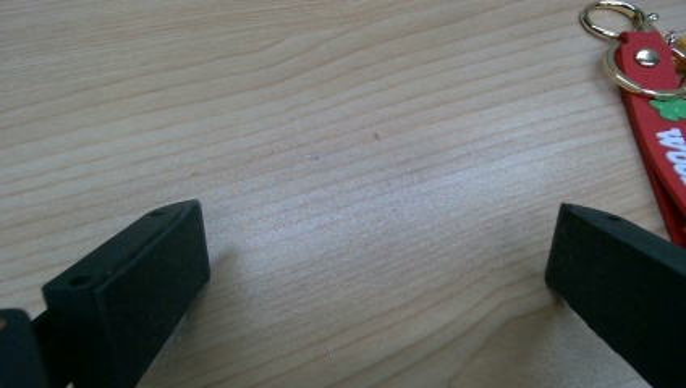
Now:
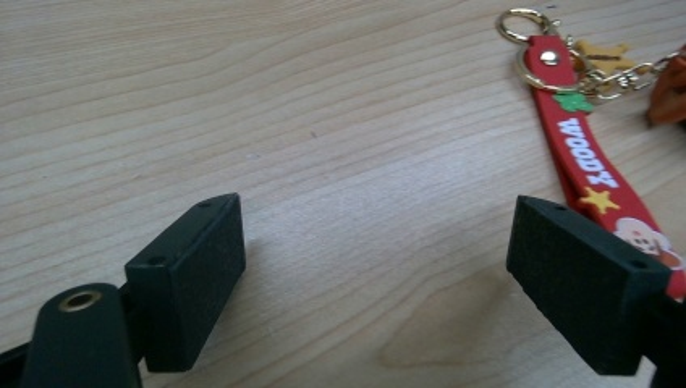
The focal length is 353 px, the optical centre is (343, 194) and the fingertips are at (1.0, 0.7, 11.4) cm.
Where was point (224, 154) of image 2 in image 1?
[282, 153]
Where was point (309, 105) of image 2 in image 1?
[372, 104]
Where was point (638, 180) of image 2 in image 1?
out of view
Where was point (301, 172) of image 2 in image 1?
[364, 176]
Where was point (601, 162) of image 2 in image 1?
out of view
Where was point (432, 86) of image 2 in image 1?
[506, 87]
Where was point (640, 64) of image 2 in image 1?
out of view
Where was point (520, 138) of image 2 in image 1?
[608, 149]
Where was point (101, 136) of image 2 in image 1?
[158, 130]
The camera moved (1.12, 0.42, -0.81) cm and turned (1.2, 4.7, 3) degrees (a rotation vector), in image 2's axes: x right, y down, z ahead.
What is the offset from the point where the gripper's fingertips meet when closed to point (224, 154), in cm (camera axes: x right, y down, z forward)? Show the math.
Match in image 1: (282, 153)
Lens distortion: small
Corrected for the turn = (282, 153) rotated by (-1.2, -4.7, -3) degrees = (250, 164)
Parallax in x = 250 − 224 = 26 px
Pixels from centre = 250 − 343 = -93 px
Depth = (focal length × move right − pixels from centre × move ahead) / parallax = (353 × 1.12 − (-93) × (-0.81)) / 26 = (395.36 − 75.33) / 26 = 320.03 / 26 = 12.3 cm
Right of the camera = (x − centre x) × depth / focal length = (224 − 343) × 12.3 / 353 = -4.1 cm
Down from the camera = (y − centre y) × depth / focal length = (154 − 194) × 12.3 / 353 = -1.4 cm
Offset = (right, down, depth) − fingertips = (-4.1, -1.4, 12.3) − (1.0, 0.7, 11.4) = (-5.1, -2.1, 0.9) cm
Would closing now pinch that exact spot? no
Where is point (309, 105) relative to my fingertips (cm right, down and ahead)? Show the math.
Match in image 1: (372, 104)
Lens distortion: small
Corrected for the turn = (372, 104) rotated by (-1.2, -4.7, -3) degrees = (338, 111)
Parallax in x = 338 − 309 = 29 px
Pixels from centre = 338 − 343 = -5 px
Depth = (focal length × move right − pixels from centre × move ahead) / parallax = (353 × 1.12 − (-5) × (-0.81)) / 29 = (395.36 − 4.05) / 29 = 391.31 / 29 = 13.5 cm
Right of the camera = (x − centre x) × depth / focal length = (309 − 343) × 13.5 / 353 = -1.3 cm
Down from the camera = (y − centre y) × depth / focal length = (105 − 194) × 13.5 / 353 = -3.4 cm
Offset = (right, down, depth) − fingertips = (-1.3, -3.4, 13.5) − (1.0, 0.7, 11.4) = (-2.3, -4.1, 2.1) cm
Would closing now pinch that exact spot? no
